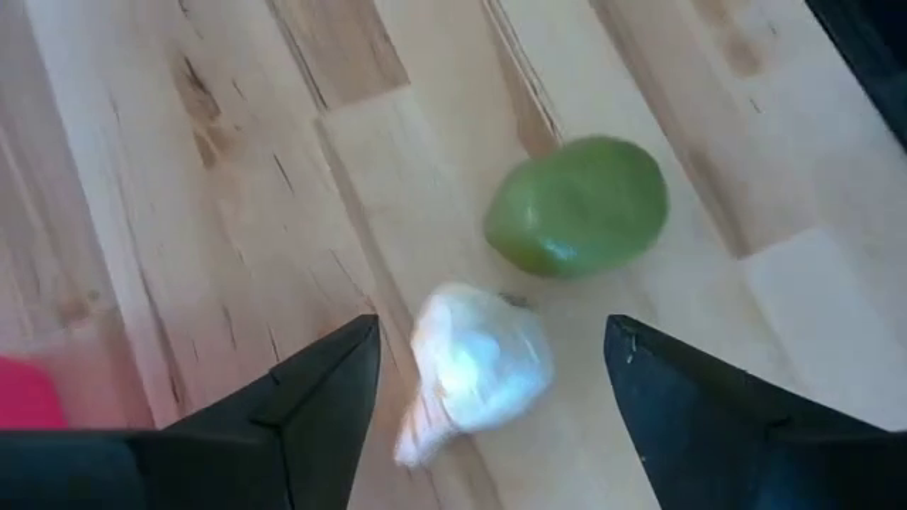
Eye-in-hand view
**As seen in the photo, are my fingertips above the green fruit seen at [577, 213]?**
No

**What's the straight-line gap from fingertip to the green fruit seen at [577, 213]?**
About 5.0 cm

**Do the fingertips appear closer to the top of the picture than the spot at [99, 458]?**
Yes

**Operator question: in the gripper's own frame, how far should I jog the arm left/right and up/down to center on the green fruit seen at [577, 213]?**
2.6 cm to the right and 2.2 cm up

